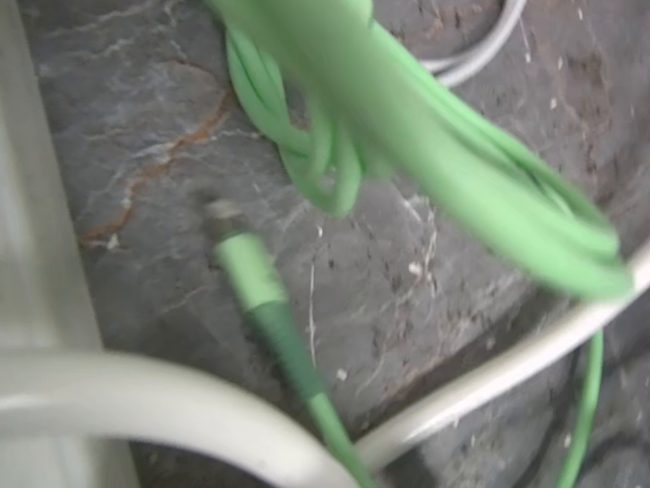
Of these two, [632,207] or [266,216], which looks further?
[632,207]

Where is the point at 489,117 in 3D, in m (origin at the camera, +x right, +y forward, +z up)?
(0.042, 0.115, 0.030)

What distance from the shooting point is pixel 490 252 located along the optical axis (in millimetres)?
111

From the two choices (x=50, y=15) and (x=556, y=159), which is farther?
(x=556, y=159)

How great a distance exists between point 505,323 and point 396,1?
77 millimetres

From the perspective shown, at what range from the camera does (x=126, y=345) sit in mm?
92

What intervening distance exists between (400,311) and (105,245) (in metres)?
0.06

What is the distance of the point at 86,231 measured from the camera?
0.09m

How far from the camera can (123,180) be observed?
3.78 inches

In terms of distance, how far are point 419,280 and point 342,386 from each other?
0.03m

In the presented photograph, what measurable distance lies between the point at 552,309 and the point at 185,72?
3.86 inches

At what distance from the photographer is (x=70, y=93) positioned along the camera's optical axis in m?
0.10

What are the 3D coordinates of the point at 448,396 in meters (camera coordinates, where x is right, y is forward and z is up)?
(0.027, 0.098, -0.031)

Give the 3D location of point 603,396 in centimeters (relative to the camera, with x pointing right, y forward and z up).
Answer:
(7.4, 11.3, -3.8)

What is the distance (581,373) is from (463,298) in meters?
0.04

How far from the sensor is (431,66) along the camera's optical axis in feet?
0.37

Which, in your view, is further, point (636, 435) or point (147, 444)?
point (636, 435)

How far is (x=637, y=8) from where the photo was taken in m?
0.13

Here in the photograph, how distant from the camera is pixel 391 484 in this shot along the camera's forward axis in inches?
3.89

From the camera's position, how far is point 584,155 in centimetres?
12.1

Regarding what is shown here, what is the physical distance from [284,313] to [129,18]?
2.38 inches
